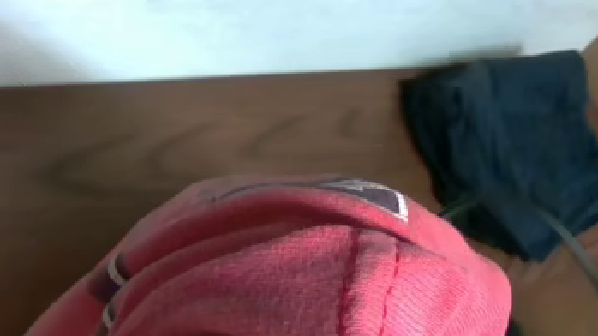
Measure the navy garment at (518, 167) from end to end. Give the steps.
Real size ~ 26.7 cm
Edge pixels: (483, 60), (547, 252)
Size in pixels = sqrt((547 - 483)**2 + (252 - 60)**2) = 202 px
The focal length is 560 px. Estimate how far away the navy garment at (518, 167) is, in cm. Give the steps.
Distance = focal length * real size / size in pixels = 560 * 26.7 / 202 = 74.0 cm
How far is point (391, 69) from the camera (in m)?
0.81
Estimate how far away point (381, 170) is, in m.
0.70
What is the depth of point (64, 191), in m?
0.51
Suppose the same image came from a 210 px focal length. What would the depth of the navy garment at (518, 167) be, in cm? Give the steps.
Distance = focal length * real size / size in pixels = 210 * 26.7 / 202 = 27.8 cm
